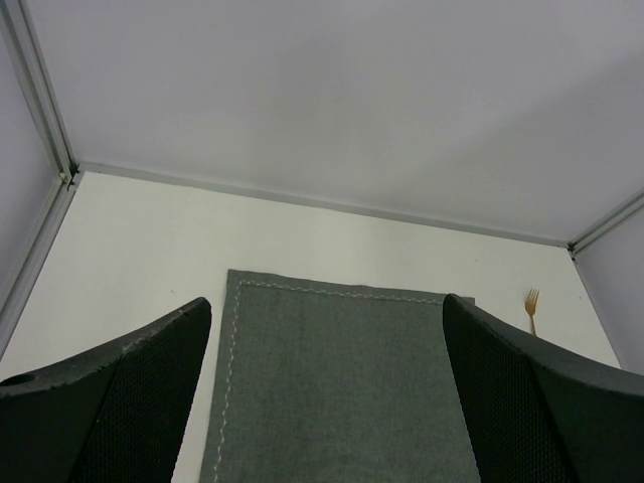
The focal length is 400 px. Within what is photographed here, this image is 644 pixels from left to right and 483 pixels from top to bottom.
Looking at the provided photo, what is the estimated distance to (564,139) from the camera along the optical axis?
0.75 m

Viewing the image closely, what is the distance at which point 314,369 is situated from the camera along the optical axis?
636 mm

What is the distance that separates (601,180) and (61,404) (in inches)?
40.27

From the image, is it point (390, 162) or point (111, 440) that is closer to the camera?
point (111, 440)

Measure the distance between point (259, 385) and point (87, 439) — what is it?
1.835 ft

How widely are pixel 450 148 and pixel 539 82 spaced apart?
0.18m

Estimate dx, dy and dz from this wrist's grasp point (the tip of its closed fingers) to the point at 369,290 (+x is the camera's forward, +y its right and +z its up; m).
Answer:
(0.601, 0.082, -0.069)

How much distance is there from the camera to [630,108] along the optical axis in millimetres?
694

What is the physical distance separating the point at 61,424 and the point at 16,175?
701mm

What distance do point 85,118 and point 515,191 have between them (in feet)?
2.81

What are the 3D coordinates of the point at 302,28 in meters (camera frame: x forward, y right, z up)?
(0.556, -0.036, 0.305)

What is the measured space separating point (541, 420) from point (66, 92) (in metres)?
0.76

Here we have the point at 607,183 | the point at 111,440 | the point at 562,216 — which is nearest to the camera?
the point at 111,440

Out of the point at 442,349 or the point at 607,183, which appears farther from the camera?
the point at 607,183

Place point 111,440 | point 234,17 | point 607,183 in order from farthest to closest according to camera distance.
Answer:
point 607,183 → point 234,17 → point 111,440

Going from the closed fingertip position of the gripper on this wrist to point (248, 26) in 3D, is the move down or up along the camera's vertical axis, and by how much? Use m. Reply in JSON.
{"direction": "up", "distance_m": 0.324}

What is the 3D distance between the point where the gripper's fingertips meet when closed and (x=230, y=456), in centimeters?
49.0

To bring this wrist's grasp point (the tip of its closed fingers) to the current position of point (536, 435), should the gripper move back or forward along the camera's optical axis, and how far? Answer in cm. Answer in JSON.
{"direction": "back", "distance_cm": 6.9}

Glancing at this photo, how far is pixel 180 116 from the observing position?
66.7cm

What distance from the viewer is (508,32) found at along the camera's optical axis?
573 millimetres

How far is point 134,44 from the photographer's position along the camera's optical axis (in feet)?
1.85

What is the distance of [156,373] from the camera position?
0.10 metres

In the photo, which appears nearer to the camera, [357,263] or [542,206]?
[357,263]

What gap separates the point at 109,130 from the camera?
684 mm

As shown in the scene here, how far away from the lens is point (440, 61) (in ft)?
1.99

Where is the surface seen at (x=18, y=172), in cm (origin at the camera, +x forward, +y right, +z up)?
(60.1, -47.6, 11.0)

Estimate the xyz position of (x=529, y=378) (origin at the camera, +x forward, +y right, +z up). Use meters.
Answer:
(0.083, 0.043, -0.029)
